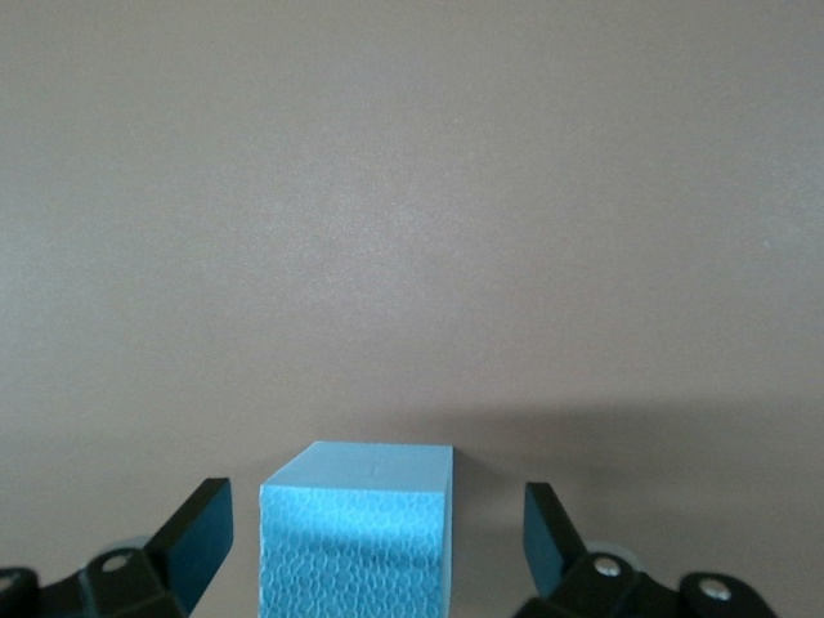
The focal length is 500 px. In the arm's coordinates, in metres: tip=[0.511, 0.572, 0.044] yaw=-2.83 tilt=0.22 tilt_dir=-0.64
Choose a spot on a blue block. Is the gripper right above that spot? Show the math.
Blue block: pixel (355, 515)
Going straight down, the gripper lands at: (382, 492)
Error right in the image ≈ -0.003 m
Error up in the image ≈ -0.001 m
Image right, in the arm's axes = (cos(yaw), sin(yaw)) = (cos(-2.83), sin(-2.83)) = (-0.952, -0.307)
Image up, in the arm's axes = (-sin(yaw), cos(yaw)) = (0.307, -0.952)
Move = error right * image right + error up * image up = -0.003 * (-0.952, -0.307) + (-0.001) * (0.307, -0.952) = (0.003, 0.002) m
Target = tip + move = (0.511, 0.572) + (0.003, 0.002) = (0.514, 0.574) m
Length of the move = sqrt(0.003^2 + 0.002^2) = 0.004 m
Lined up (within 0.02 m)? 0.004 < 0.02, so yes
